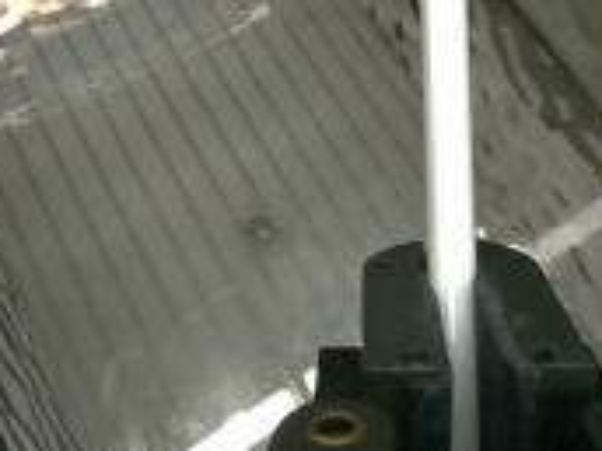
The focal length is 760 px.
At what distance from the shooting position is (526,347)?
0.256 feet

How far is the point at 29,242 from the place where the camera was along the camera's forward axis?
0.247m

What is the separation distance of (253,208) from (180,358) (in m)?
0.053

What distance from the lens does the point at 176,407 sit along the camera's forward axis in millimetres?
223

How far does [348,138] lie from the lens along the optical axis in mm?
259

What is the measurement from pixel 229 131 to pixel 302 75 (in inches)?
1.32

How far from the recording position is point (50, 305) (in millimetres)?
238

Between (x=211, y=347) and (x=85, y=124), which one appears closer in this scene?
(x=211, y=347)

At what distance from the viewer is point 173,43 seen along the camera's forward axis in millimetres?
276

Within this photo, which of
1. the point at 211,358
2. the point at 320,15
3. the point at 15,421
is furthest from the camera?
the point at 320,15

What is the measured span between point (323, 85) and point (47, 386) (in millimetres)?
132

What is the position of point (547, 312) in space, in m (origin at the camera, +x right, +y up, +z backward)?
(0.028, -0.010, -0.085)

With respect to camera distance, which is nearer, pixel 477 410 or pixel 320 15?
pixel 477 410

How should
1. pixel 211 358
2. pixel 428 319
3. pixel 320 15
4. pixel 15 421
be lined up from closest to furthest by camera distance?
pixel 428 319 → pixel 15 421 → pixel 211 358 → pixel 320 15

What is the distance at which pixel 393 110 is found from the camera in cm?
26.3

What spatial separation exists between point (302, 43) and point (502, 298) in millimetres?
202

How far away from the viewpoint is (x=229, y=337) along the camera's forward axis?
23.2cm

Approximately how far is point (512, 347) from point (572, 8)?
177mm

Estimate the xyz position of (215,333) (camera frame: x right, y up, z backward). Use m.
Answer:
(-0.025, -0.033, -0.232)

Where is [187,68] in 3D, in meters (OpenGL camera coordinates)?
(-0.039, 0.055, -0.272)

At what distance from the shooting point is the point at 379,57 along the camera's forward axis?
0.894 feet

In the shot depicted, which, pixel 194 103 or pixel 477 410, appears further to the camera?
pixel 194 103
